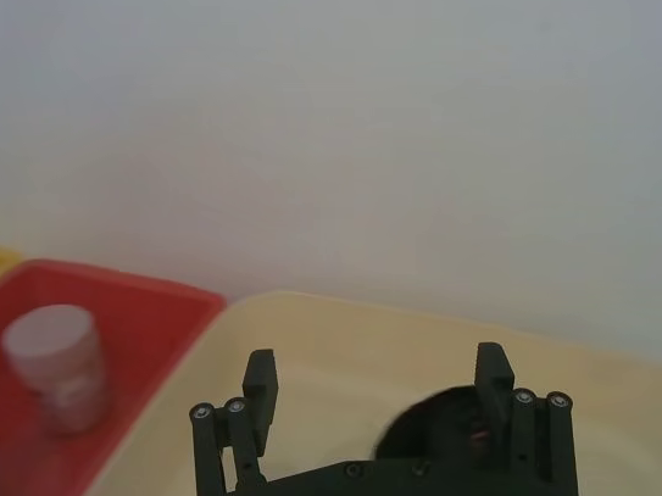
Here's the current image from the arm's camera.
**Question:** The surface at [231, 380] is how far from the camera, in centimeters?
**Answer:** 37 centimeters

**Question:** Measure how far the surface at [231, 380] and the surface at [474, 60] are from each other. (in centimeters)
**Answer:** 28 centimeters

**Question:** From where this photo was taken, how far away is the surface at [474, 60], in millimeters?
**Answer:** 284 millimeters

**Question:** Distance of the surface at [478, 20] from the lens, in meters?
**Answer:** 0.27 meters

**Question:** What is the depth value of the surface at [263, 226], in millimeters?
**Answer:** 402 millimeters

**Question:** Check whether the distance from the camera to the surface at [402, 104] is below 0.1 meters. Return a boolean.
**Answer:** false

